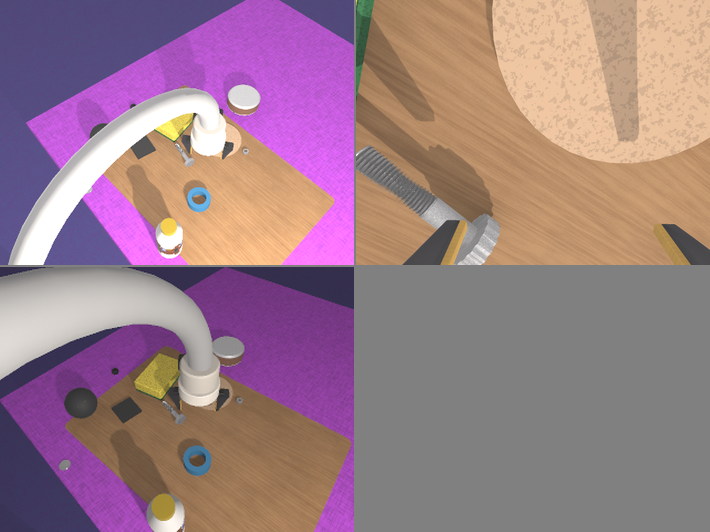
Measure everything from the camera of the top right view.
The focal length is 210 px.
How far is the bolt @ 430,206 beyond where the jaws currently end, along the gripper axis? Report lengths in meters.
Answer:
0.006 m more.
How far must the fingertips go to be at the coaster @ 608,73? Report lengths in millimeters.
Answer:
approx 59 mm
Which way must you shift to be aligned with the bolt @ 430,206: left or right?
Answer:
I'm going with left.
